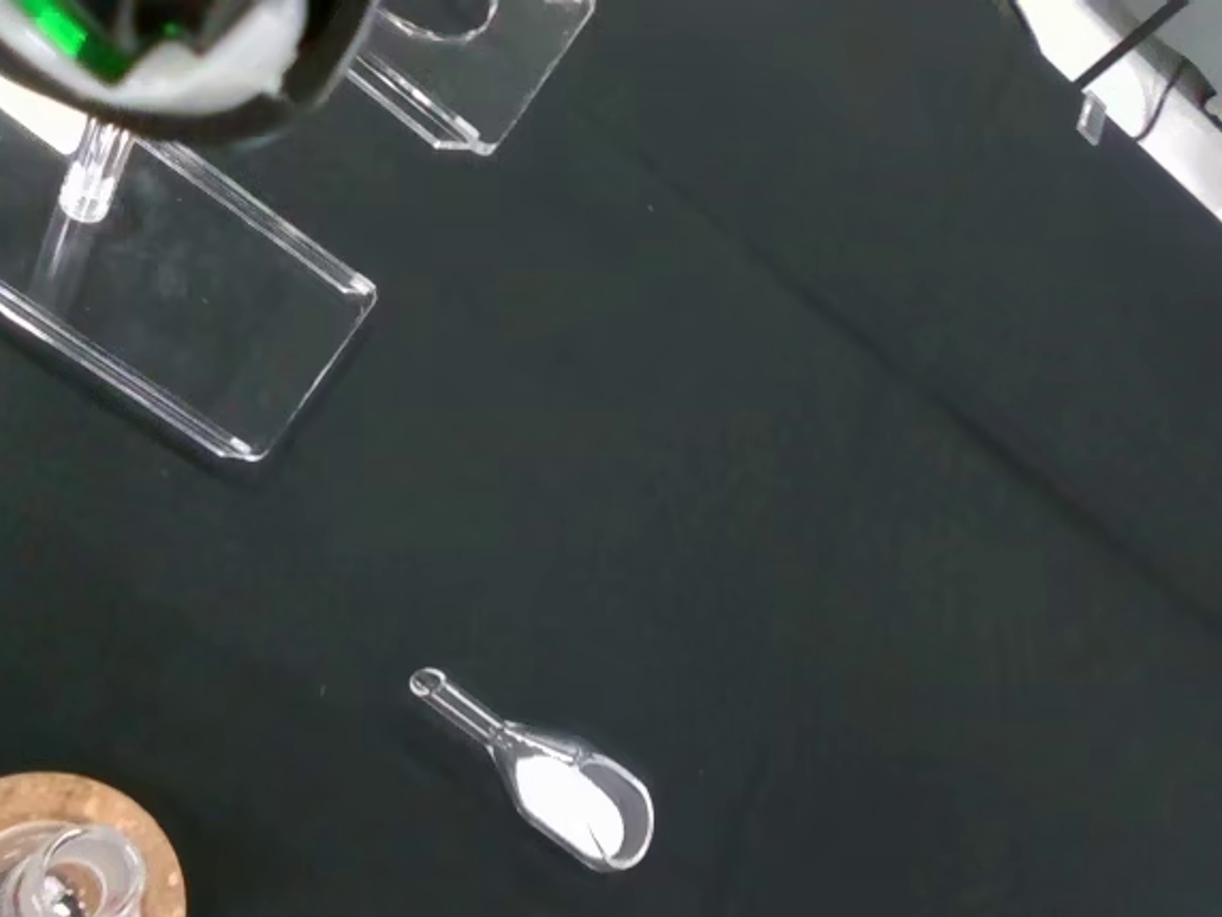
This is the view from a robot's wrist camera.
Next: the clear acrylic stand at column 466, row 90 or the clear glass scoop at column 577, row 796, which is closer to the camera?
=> the clear glass scoop
